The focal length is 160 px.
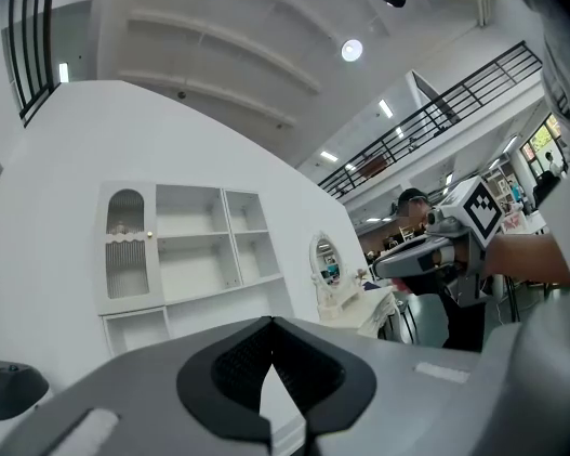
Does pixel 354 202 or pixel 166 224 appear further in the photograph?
pixel 354 202

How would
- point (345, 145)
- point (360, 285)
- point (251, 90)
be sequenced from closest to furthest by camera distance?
point (360, 285) → point (251, 90) → point (345, 145)

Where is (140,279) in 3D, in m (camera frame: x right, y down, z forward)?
(-0.617, 0.214, 0.520)

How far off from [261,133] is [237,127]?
782mm

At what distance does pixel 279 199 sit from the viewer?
5.499 feet

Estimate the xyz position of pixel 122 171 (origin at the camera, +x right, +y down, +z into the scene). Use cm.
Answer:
(-106.8, -40.8, 77.0)

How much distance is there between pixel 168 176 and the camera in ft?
3.235

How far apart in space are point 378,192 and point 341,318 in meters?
3.357

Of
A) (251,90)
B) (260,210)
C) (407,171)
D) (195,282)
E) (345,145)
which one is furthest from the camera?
(345,145)

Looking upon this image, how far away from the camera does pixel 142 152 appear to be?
907 millimetres

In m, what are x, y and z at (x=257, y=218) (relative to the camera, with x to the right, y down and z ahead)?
(-0.191, -0.071, 1.145)

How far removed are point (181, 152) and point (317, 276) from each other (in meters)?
1.643

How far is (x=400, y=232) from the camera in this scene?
6.469 meters

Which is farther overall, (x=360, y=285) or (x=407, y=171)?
(x=407, y=171)

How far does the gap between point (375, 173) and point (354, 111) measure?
1.874 metres

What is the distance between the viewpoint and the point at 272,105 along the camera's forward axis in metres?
4.131

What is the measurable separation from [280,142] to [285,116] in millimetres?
904

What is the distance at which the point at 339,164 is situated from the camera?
587.0 centimetres

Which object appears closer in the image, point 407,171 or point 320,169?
point 407,171

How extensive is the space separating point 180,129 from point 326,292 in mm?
2065

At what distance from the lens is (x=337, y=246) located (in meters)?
2.050

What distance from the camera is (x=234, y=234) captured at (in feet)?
2.981

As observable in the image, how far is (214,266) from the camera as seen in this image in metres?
0.975
